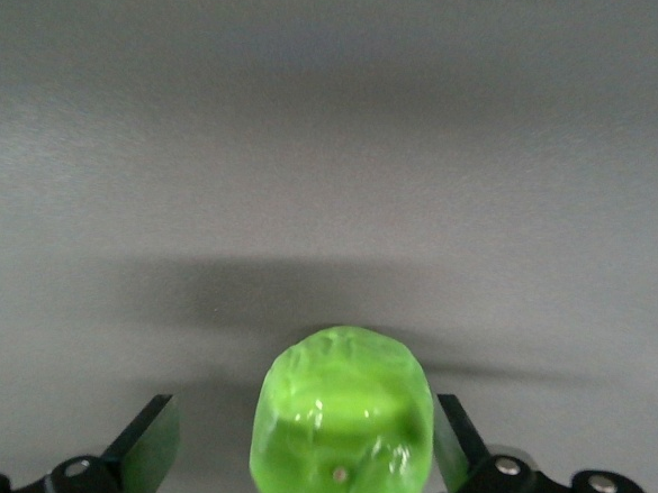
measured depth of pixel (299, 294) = 19.6 centimetres.
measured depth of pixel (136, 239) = 20.0 centimetres.
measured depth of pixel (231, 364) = 20.1 centimetres.
